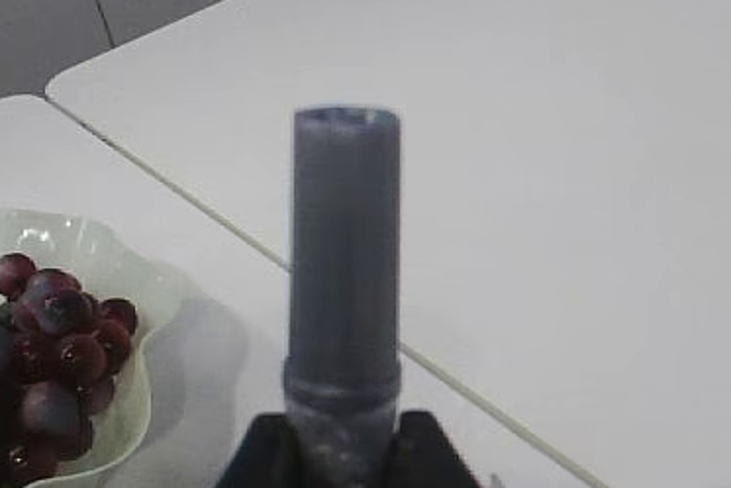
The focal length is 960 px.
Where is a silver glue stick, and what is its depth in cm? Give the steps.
Pixel: (343, 338)
Edges: (290, 425), (396, 426)
Apparent size = √((396 − 290)² + (426 − 425)²) = 106 px
True size ≈ 1.2 cm
Distance = focal length × true size ÷ apparent size = 960 × 1.2 ÷ 106 = 10.9 cm
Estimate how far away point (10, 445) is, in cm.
32.3
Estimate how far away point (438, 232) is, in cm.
48.3
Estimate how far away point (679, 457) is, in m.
0.346
